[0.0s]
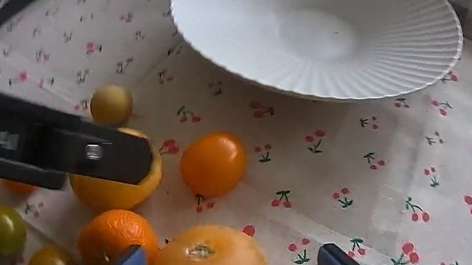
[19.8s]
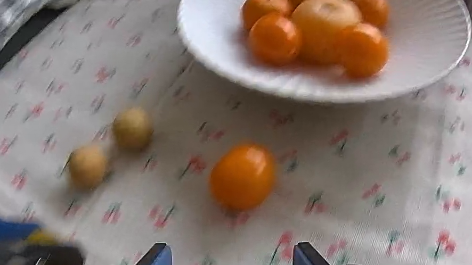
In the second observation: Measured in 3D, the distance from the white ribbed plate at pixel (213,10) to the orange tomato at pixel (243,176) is 14.9 centimeters.
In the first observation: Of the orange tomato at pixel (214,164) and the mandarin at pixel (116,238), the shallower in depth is the mandarin.
